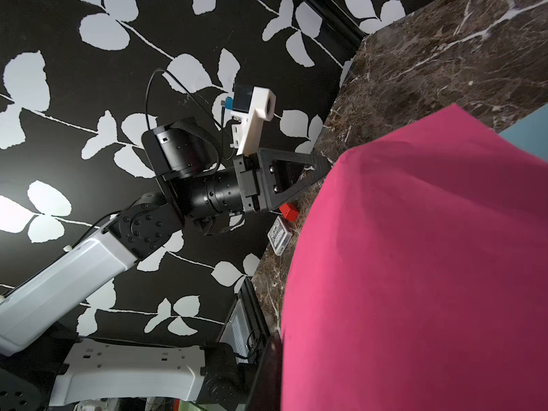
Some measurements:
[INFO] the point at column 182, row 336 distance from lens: 0.730 m
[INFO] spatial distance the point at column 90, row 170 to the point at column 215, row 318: 0.522 m
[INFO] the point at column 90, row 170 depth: 0.544 m
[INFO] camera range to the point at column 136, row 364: 0.339 m
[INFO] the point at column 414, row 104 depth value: 0.383 m
